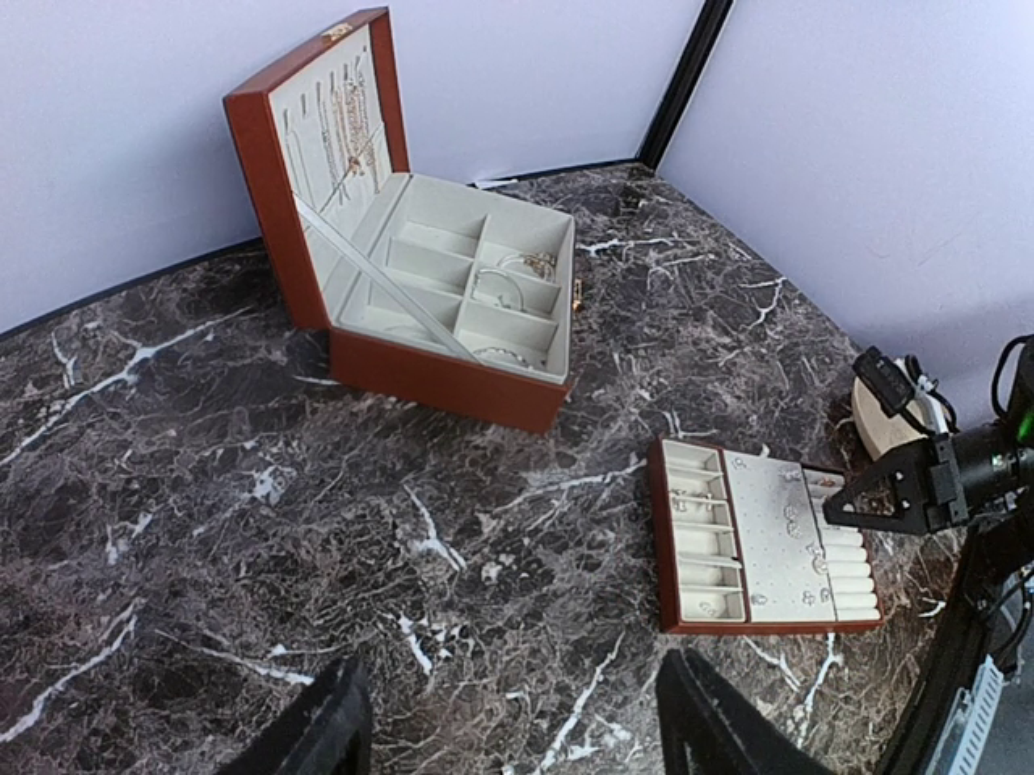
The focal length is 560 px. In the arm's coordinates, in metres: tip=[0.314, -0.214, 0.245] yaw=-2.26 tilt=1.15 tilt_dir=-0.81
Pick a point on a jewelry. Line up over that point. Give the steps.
Jewelry: pixel (487, 270)
Going straight down, the gripper lands at: (406, 752)
Gap right in the image ≈ 0.031 m
Gap up in the image ≈ 0.383 m
Image right, in the arm's axes = (cos(yaw), sin(yaw)) = (cos(-2.26), sin(-2.26)) = (-0.636, -0.772)
Image up, in the arm's axes = (-sin(yaw), cos(yaw)) = (0.772, -0.636)
Move = gap right · image right + gap up · image up = 0.031 · (-0.636, -0.772) + 0.383 · (0.772, -0.636) = (0.276, -0.268) m
New position = tip + move = (0.314, -0.214) + (0.276, -0.268) = (0.590, -0.482) m
Distance to move = √(0.276² + (-0.268)²) = 0.385 m
Already lined up (within 0.02 m)? 0.385 ≥ 0.02, so no
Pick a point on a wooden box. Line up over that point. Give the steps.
Wooden box: pixel (340, 202)
Going straight down, the gripper lands at: (406, 752)
Gap right in the image ≈ -0.099 m
Gap up in the image ≈ 0.350 m
Image right, in the arm's axes = (cos(yaw), sin(yaw)) = (cos(-2.26), sin(-2.26)) = (-0.636, -0.772)
Image up, in the arm's axes = (-sin(yaw), cos(yaw)) = (0.772, -0.636)
Move = gap right · image right + gap up · image up = -0.099 · (-0.636, -0.772) + 0.350 · (0.772, -0.636) = (0.333, -0.146) m
New position = tip + move = (0.314, -0.214) + (0.333, -0.146) = (0.647, -0.360) m
Distance to move = √(0.333² + (-0.146)²) = 0.364 m
Already lined up (within 0.02 m)? 0.364 ≥ 0.02, so no
